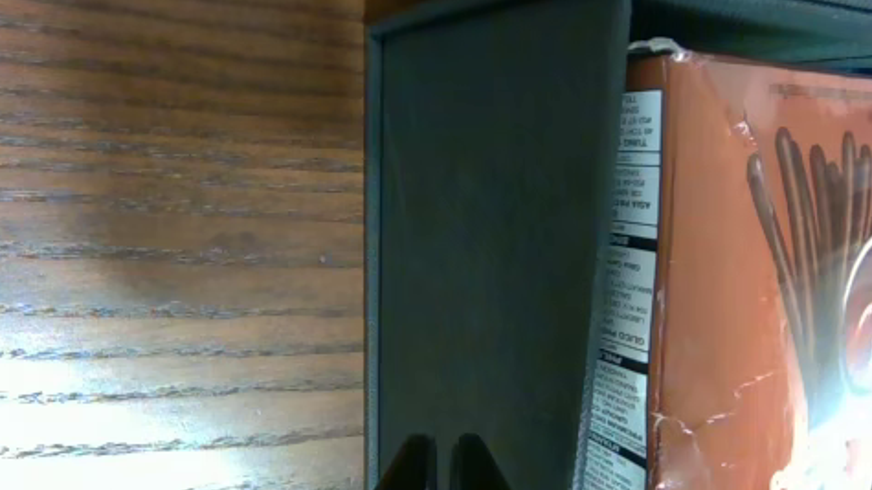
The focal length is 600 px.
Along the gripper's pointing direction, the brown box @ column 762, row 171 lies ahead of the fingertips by 0.8 cm.
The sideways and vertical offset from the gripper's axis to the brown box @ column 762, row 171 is 4.5 cm right and 4.6 cm up.
